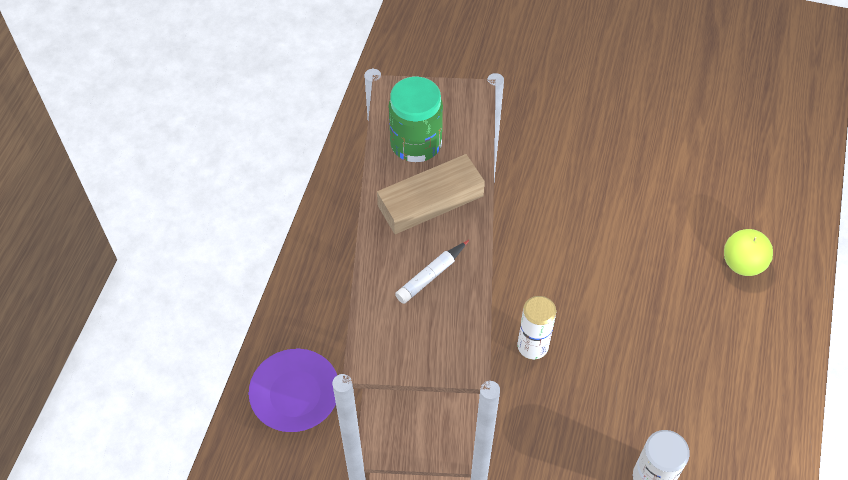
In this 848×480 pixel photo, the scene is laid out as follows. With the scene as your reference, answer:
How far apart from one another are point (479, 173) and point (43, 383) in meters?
1.720

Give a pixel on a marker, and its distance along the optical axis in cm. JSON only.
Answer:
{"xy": [429, 273], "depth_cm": 123.9}

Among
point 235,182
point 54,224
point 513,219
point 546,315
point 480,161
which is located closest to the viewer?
point 480,161

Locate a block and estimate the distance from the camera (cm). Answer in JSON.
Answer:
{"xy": [430, 193], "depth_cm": 128.1}

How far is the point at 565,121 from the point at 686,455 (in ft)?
2.460

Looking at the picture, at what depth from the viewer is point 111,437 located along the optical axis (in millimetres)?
2641

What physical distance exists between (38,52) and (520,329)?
7.189 ft

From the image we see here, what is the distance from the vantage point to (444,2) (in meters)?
2.254

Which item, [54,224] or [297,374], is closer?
[297,374]

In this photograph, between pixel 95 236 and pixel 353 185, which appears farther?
pixel 95 236

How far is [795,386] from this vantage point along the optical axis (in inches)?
70.17

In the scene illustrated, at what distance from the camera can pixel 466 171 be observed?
1.298 metres

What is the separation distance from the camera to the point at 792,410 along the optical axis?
1759 mm

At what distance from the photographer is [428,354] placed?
120.1 cm

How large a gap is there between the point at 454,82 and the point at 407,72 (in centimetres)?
75.0

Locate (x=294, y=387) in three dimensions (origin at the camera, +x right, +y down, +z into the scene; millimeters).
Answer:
(-216, 246, 1777)

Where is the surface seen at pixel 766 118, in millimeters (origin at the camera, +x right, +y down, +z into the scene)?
(670, -238, 2087)

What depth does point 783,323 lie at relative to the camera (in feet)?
6.055

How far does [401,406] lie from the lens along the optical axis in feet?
4.787
